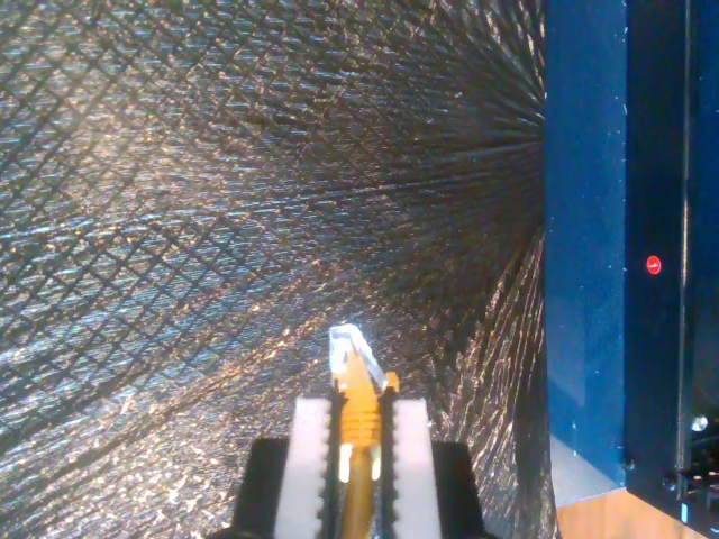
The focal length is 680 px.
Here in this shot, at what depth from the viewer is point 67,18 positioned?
24.7 centimetres

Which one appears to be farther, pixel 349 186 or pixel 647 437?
pixel 647 437

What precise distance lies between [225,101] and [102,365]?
0.113 meters

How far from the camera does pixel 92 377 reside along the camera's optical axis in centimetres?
26.2

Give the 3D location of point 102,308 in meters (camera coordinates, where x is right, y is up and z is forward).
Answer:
(-0.101, -0.016, 0.262)

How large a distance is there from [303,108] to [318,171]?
27 millimetres

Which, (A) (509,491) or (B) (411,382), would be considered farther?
(A) (509,491)

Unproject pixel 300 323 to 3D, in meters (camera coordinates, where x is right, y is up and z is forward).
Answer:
(-0.029, -0.024, 0.294)

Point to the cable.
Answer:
[357,421]

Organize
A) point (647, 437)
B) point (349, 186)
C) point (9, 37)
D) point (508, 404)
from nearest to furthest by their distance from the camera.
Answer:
point (9, 37) < point (349, 186) < point (508, 404) < point (647, 437)

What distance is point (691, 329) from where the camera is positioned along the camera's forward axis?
38.0 centimetres

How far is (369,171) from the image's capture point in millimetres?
301

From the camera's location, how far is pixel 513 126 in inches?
12.98

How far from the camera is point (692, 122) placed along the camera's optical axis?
0.365m

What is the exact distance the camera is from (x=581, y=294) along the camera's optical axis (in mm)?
402

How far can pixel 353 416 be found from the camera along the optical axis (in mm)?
134

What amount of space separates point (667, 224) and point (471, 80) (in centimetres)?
14.7

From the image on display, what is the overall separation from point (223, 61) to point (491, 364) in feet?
0.601
